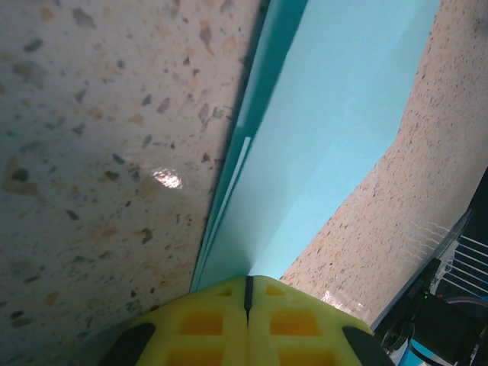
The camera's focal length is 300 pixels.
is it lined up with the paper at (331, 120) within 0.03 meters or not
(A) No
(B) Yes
(A) No
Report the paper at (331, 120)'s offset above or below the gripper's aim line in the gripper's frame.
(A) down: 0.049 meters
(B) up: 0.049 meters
(B) up: 0.049 meters
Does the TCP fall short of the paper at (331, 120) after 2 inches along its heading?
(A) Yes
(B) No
(B) No
